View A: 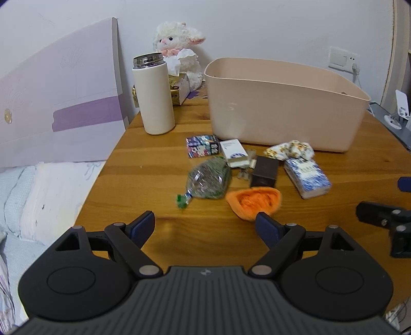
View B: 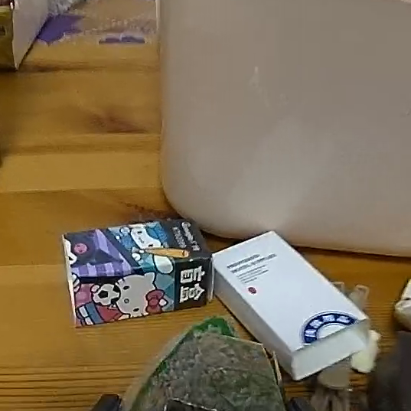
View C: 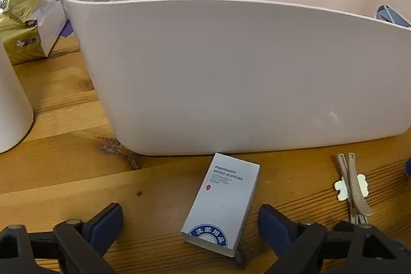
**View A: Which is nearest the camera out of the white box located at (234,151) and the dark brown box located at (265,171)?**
The dark brown box.

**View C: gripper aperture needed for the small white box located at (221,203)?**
0.030m.

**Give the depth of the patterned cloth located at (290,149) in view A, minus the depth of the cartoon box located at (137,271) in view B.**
0.061m.

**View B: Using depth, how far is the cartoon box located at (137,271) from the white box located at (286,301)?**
0.051m.

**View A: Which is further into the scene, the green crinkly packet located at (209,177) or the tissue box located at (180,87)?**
The tissue box.

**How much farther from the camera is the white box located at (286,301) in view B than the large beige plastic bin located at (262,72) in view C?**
0.070m.

